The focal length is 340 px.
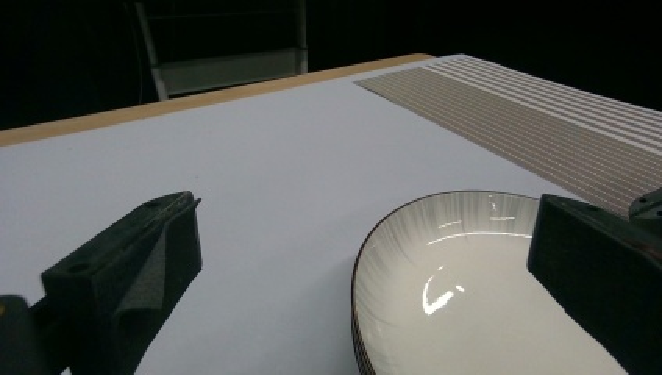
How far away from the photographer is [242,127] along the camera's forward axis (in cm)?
39.9

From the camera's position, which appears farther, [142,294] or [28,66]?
[28,66]

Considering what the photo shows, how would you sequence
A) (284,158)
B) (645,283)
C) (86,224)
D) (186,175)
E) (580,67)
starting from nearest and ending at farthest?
(645,283)
(86,224)
(186,175)
(284,158)
(580,67)

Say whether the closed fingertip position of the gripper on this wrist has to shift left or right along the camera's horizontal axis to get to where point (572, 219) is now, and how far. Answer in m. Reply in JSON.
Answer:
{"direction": "right", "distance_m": 0.044}

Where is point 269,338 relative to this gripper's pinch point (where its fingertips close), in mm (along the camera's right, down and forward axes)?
(-44, 77, 76)

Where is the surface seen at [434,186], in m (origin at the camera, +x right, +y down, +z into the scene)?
(0.096, -0.001, 0.313)

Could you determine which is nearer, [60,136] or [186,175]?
[186,175]

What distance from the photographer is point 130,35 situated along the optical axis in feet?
4.708

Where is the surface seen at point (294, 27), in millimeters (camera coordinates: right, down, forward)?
(-192, -834, 1756)

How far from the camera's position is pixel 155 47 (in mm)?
1480

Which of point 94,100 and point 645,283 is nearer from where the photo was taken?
point 645,283

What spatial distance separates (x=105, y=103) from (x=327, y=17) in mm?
1167

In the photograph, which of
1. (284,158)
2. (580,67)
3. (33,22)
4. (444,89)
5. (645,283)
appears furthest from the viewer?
(33,22)

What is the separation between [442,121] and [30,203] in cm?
42.4

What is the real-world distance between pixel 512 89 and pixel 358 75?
0.787ft

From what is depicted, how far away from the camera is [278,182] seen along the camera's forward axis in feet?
1.019

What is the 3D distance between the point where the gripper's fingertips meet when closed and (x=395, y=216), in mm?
99

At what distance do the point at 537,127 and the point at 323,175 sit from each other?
284 millimetres

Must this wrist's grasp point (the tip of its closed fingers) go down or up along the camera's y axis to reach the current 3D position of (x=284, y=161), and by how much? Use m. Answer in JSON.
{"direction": "up", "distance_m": 0.034}

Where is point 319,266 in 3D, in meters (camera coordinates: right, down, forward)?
(-0.008, 0.054, 0.234)

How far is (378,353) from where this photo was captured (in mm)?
170

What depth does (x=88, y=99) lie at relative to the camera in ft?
4.660

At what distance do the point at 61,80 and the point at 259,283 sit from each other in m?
1.612

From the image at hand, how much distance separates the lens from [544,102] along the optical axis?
479 mm

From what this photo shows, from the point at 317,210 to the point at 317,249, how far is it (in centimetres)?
4.4

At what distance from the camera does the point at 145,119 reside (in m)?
0.408

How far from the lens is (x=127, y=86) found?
4.989 feet
